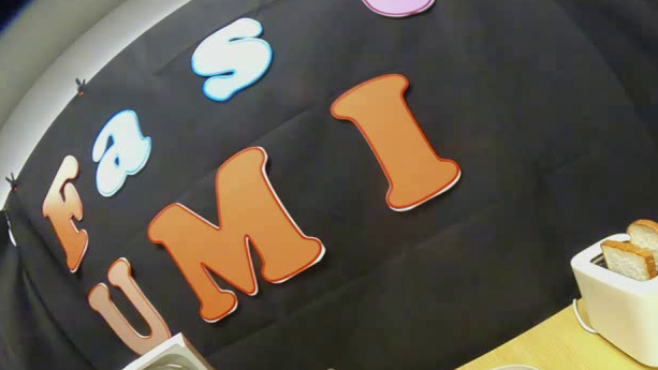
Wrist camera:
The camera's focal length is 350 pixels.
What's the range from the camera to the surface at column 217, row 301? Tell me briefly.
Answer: Approximately 0.726 meters.
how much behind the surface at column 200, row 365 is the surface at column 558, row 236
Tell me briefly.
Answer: 0.151 meters farther.
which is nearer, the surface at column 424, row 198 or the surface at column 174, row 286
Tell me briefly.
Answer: The closer one is the surface at column 424, row 198.
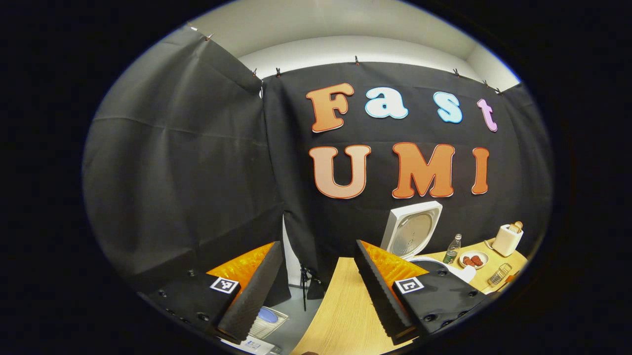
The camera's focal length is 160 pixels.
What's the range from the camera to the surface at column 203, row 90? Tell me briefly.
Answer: Approximately 0.404 meters.
